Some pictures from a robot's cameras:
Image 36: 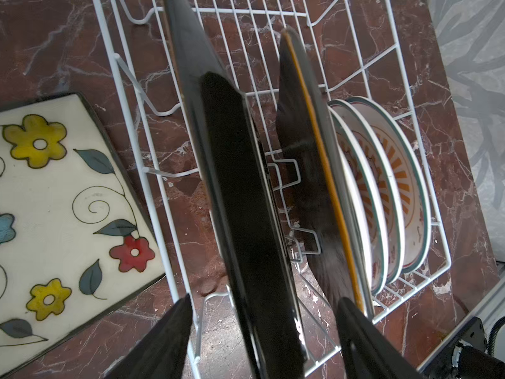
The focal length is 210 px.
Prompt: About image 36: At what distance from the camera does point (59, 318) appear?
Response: 0.221 m.

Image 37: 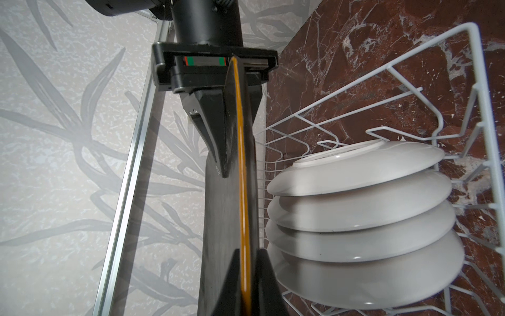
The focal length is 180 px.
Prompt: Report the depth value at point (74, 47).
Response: 0.481 m.

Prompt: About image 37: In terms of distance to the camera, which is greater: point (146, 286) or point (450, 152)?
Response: Point (146, 286).

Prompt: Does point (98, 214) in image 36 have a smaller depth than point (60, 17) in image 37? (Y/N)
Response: Y.

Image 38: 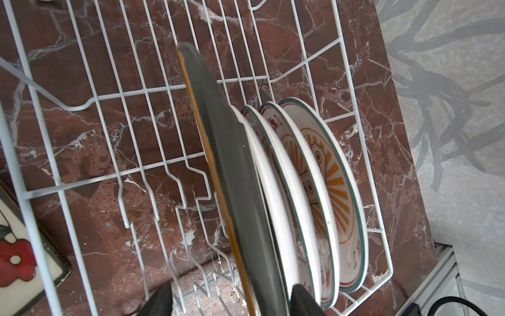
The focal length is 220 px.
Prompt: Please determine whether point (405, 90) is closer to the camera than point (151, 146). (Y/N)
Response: N.

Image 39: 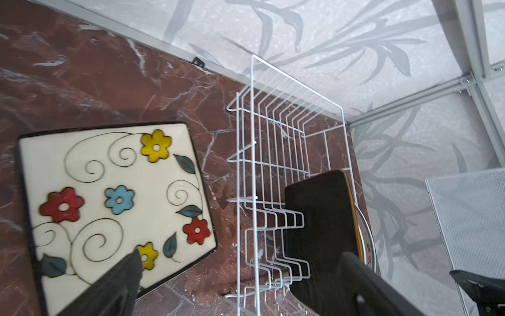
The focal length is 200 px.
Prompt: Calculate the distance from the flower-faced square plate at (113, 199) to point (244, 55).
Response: 0.388 m.

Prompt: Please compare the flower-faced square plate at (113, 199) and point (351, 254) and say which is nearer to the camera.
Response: Point (351, 254).

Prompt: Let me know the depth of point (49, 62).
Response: 0.259 m.

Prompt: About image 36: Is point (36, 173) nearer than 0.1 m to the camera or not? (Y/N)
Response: N.

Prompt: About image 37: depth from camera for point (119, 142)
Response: 0.480 m.

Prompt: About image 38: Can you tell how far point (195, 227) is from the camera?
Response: 0.280 m.

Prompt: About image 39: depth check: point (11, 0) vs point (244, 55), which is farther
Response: Point (244, 55).

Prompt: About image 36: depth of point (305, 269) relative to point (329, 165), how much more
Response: 0.229 m.

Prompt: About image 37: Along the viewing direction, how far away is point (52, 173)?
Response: 0.410 m.

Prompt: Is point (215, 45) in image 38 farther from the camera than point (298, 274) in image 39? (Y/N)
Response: N.

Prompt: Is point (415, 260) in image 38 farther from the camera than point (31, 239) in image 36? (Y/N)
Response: Y.

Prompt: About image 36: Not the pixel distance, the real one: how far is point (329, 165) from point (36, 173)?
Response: 0.284 m.

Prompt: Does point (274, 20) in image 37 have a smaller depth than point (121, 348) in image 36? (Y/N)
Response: N.

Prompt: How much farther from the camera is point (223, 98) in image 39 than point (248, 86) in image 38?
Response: 0.107 m.

